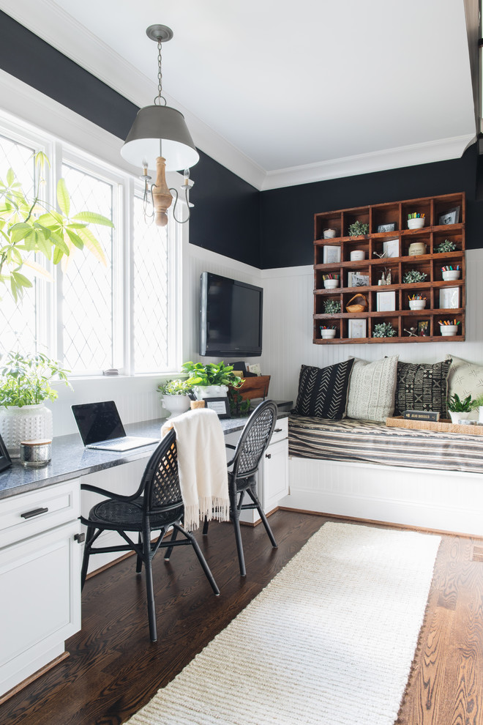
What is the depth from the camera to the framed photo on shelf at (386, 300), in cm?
416.0
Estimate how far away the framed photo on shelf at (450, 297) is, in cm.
395.3
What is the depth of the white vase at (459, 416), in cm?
349.0
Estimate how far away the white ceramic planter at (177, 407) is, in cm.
317.6
